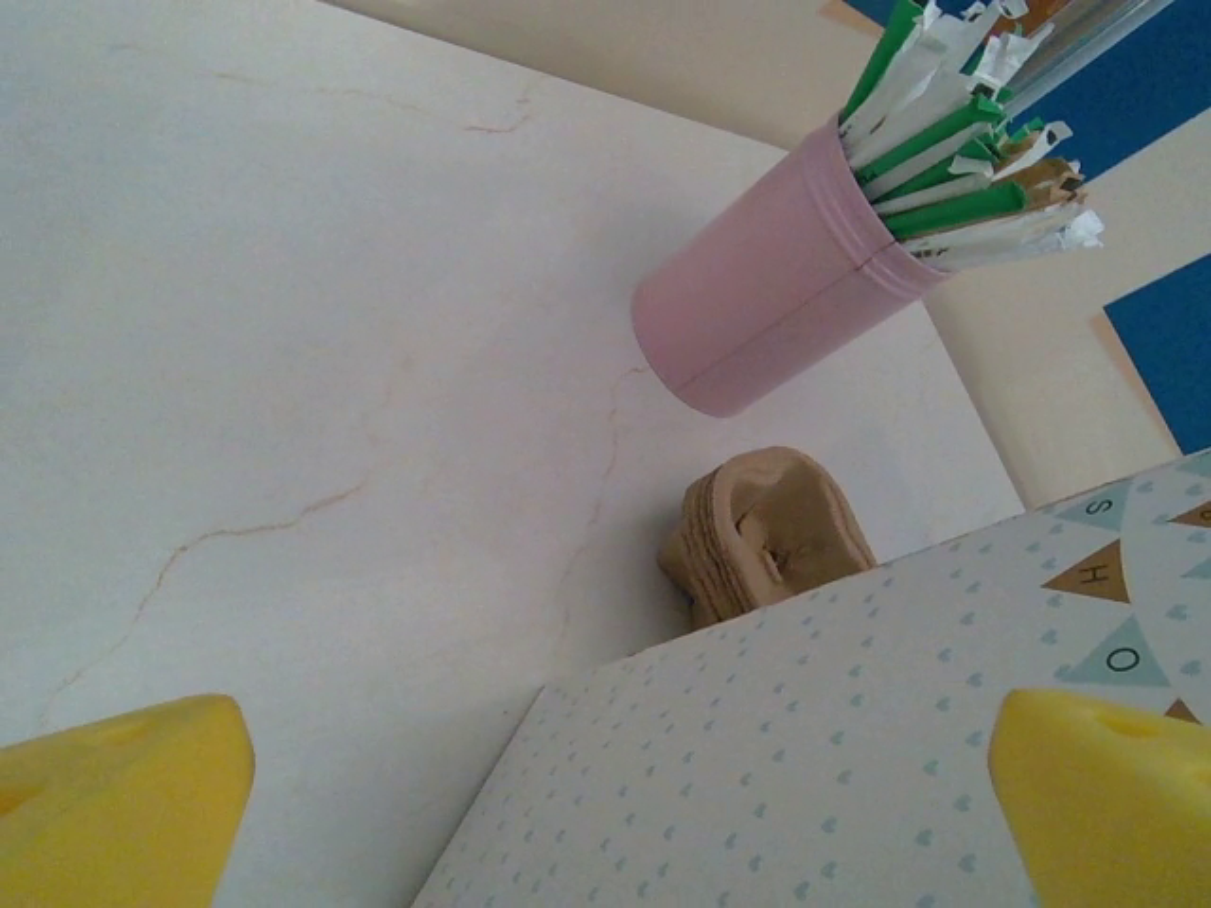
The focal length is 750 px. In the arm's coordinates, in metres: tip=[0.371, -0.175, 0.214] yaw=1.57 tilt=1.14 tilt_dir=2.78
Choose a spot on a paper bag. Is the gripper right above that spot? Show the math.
Paper bag: pixel (852, 738)
Going straight down, the gripper lands at: (232, 844)
Gap right in the image ≈ 0.080 m
Gap up in the image ≈ 0.012 m
Image right, in the arm's axes = (cos(yaw), sin(yaw)) = (cos(1.57), sin(1.57)) = (0.001, 1.000)
Image up, in the arm's axes = (-sin(yaw), cos(yaw)) = (-1.000, 0.001)
Move = gap right × image right + gap up × image up = 0.080 × (0.001, 1.000) + 0.012 × (-1.000, 0.001) = (-0.012, 0.080) m
Goal = tip + move = (0.371, -0.175) + (-0.012, 0.080) = (0.359, -0.095) m
Length of the move = √((-0.012)² + 0.080²) = 0.081 m
Lined up (within 0.02 m)? 0.081 ≥ 0.02, so no
